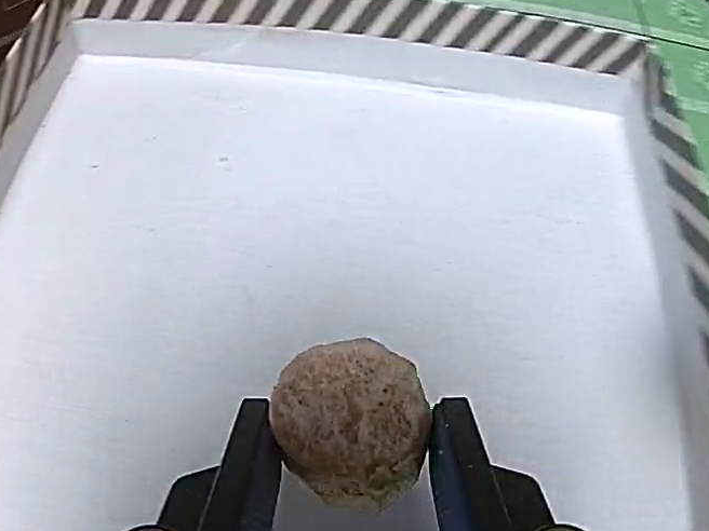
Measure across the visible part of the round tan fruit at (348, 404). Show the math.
Physical size ≈ 3.1 cm
Edge pixels: (338, 341), (367, 509)
Size in the image = √((367 − 338)² + (509 − 341)²) = 170 px
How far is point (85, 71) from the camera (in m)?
0.244
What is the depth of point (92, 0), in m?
0.230
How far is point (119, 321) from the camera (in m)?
0.190
